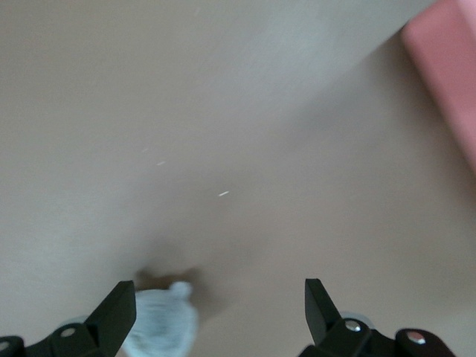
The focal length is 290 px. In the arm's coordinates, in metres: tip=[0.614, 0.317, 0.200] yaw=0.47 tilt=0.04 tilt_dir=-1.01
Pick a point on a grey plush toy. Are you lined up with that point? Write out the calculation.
Grey plush toy: pixel (165, 321)
Where the gripper would land: (229, 202)
Offset right in the picture ≈ -0.079 m
Offset up in the picture ≈ -0.140 m
Picture right, in the arm's axes = (cos(yaw), sin(yaw)) = (cos(0.47), sin(0.47)) = (0.892, 0.453)
Picture up, in the arm's axes = (-sin(yaw), cos(yaw)) = (-0.453, 0.892)
Move = offset right · picture right + offset up · picture up = -0.079 · (0.892, 0.453) + (-0.140) · (-0.453, 0.892) = (-0.007, -0.161) m
Target = tip + move = (0.614, 0.317) + (-0.007, -0.161) = (0.607, 0.156) m
Length of the move = √((-0.007)² + (-0.161)²) = 0.161 m
Lined up (within 0.02 m)? 0.161 ≥ 0.02, so no
